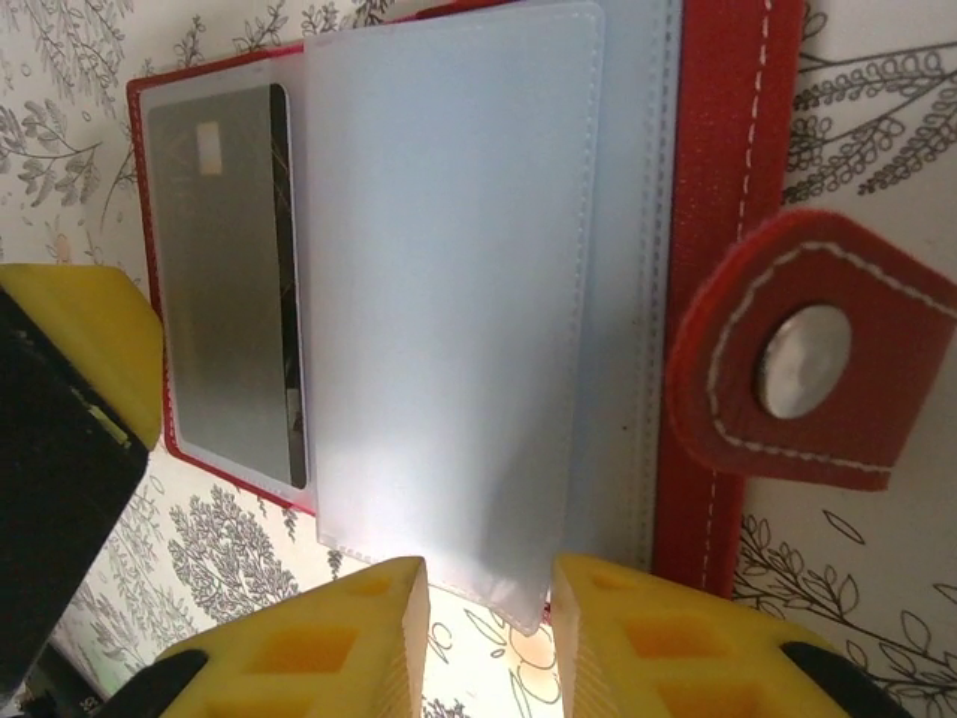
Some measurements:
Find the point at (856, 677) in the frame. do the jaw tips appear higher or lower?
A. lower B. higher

B. higher

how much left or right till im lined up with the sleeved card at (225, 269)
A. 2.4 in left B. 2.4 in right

A. 2.4 in left

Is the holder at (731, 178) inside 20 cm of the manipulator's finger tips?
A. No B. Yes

B. Yes

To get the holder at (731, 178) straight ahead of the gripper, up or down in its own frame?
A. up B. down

A. up

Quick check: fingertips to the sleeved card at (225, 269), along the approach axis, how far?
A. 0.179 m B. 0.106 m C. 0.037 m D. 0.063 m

D. 0.063 m

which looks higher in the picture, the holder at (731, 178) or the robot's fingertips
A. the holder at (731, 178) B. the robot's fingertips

A. the holder at (731, 178)

